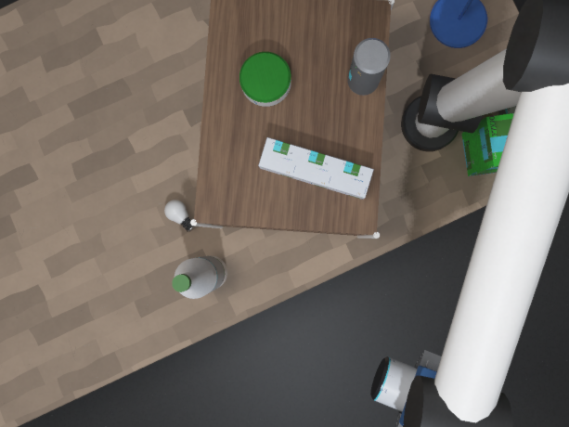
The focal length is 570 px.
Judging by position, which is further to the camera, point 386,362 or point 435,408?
point 386,362

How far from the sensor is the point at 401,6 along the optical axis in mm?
1276

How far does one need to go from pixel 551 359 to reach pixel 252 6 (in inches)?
61.91

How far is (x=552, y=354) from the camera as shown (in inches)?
74.97

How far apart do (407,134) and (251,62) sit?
44.3 cm

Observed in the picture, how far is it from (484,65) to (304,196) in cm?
35.2

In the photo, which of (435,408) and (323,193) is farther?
(323,193)

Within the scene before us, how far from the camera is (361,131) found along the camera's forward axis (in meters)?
0.957

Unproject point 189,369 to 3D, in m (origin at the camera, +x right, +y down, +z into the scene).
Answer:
(-0.323, 0.533, 1.946)

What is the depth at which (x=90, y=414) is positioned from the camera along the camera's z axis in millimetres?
1951

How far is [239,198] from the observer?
959 millimetres

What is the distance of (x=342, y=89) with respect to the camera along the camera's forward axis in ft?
3.152

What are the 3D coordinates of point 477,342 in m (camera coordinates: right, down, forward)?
(0.207, 0.139, 0.610)

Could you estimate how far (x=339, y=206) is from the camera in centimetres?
95.3

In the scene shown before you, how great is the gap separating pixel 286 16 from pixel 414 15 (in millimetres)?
432

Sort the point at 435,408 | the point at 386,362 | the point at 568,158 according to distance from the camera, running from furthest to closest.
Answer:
the point at 386,362
the point at 435,408
the point at 568,158

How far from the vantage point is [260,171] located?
3.149 feet

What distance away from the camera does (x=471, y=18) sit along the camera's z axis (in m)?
1.251

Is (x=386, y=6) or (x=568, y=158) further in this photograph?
(x=386, y=6)

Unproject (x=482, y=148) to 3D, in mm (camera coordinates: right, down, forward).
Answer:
(394, -128, 1135)

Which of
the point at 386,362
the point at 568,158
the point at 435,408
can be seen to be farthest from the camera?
the point at 386,362

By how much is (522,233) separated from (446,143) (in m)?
0.686

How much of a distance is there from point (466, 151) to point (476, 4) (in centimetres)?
32.6
